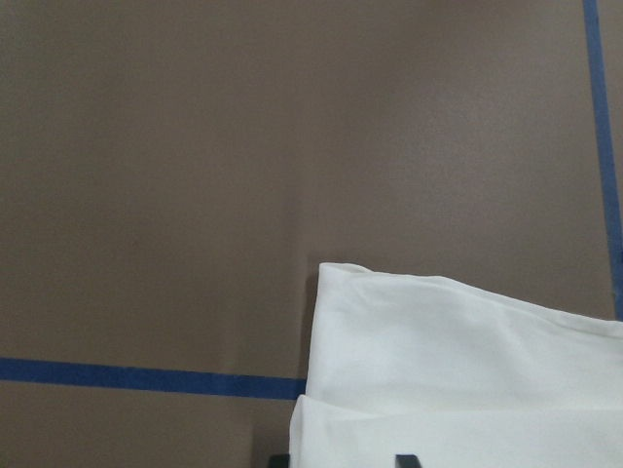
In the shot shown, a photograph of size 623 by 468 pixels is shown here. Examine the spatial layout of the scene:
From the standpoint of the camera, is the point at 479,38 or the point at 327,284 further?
the point at 479,38

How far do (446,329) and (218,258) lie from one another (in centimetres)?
11.9

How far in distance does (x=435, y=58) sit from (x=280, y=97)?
0.098 metres

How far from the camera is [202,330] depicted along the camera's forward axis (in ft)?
0.722

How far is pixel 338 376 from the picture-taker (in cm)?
21.5

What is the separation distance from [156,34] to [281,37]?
0.235ft

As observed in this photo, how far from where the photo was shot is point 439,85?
0.885ft

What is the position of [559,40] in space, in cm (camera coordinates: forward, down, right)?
(28.7, -12.5, 15.7)

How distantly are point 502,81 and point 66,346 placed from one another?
0.281m

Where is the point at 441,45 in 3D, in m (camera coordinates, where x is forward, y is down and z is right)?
(0.277, -0.117, 0.079)

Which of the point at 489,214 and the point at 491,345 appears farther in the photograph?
the point at 489,214

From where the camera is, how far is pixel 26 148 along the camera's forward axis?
235 millimetres

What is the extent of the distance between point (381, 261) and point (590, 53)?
0.199 m

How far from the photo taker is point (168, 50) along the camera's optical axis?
10.12 inches

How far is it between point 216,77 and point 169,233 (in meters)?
0.093

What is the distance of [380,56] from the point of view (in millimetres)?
270

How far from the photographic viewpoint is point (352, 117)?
258 mm

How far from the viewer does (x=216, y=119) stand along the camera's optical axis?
0.249 meters

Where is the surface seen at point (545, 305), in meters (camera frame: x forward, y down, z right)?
(0.242, 0.037, 0.125)

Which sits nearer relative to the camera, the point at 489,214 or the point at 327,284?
the point at 327,284

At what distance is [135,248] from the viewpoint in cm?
22.8
